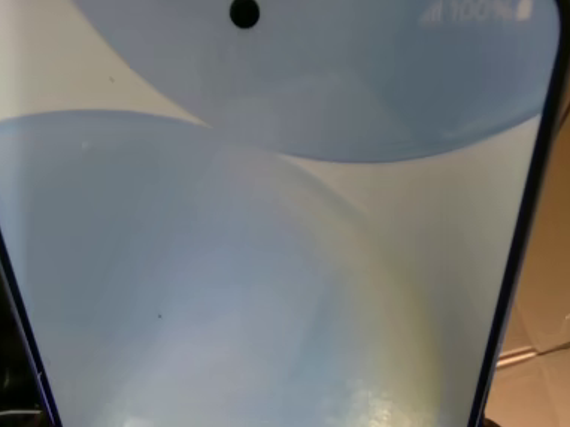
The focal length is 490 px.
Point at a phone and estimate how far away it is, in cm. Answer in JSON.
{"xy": [254, 160], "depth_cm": 6.3}
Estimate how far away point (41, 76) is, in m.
0.059
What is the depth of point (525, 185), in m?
0.064
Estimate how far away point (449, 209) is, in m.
0.065
